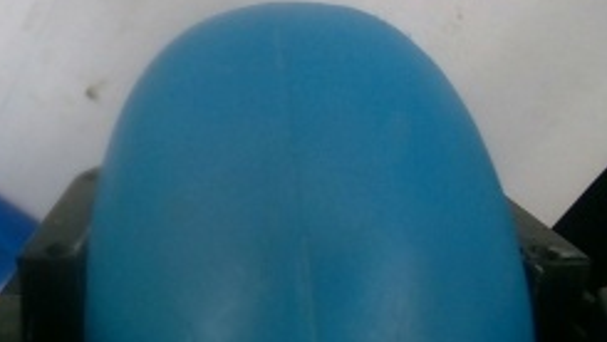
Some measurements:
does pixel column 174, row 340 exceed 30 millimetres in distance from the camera yep
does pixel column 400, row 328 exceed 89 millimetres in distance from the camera nope
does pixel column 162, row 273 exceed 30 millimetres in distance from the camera yep
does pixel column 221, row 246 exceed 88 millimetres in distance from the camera nope
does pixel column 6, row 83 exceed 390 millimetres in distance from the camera nope
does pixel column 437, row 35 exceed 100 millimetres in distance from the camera yep
